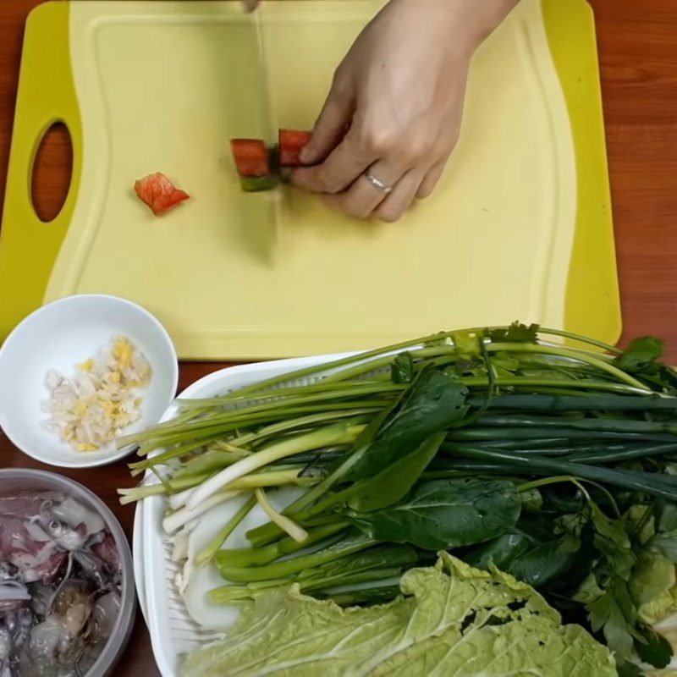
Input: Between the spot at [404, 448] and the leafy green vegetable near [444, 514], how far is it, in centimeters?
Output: About 4.9 centimeters.
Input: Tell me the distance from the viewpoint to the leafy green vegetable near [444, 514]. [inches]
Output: About 25.8 inches.
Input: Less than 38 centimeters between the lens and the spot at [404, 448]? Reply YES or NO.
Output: NO.
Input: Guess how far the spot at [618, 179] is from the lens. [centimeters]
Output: About 85.9 centimeters.
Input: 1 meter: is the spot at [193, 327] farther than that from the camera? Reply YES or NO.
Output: NO.
